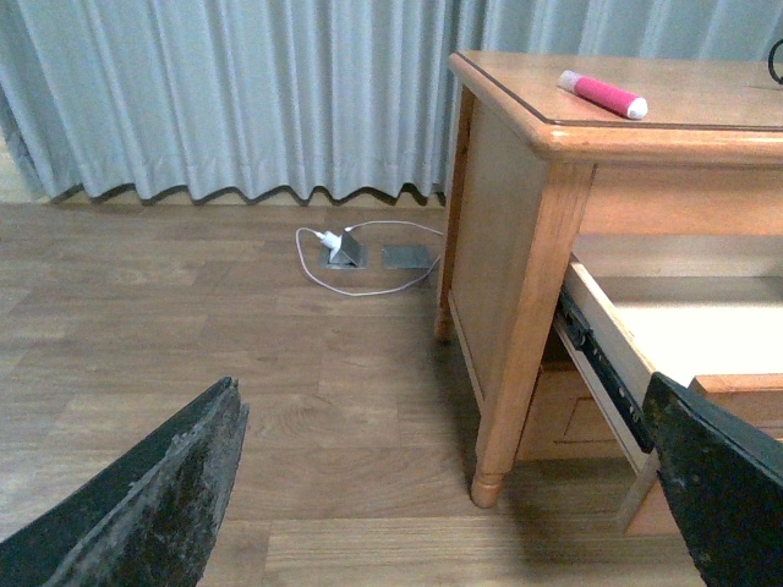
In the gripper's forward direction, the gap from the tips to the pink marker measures 0.323 m.
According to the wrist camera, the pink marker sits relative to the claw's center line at 0.013 m up.
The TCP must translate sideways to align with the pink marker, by 0.166 m right.
